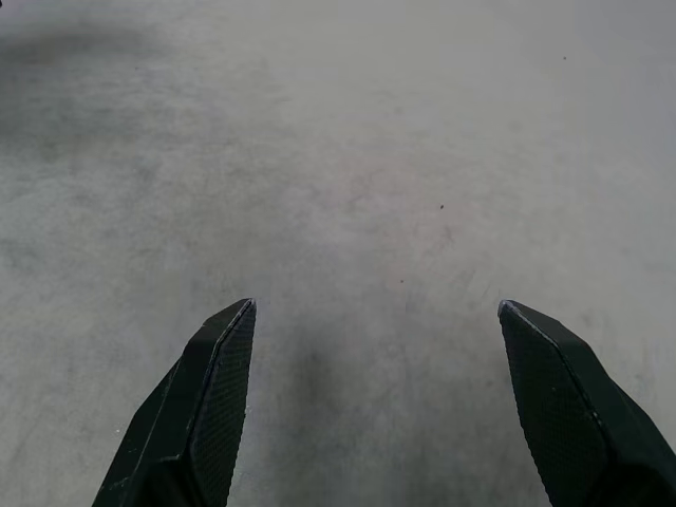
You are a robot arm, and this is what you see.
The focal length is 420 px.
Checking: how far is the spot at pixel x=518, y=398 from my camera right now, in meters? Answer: 0.093 meters.
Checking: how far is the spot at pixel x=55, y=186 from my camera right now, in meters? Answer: 0.164 meters.
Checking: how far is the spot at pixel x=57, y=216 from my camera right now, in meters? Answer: 0.155 meters.
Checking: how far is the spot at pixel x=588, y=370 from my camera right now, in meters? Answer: 0.073 meters.
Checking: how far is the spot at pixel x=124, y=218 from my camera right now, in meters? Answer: 0.156 meters.
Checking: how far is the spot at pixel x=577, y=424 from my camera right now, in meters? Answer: 0.069 meters.
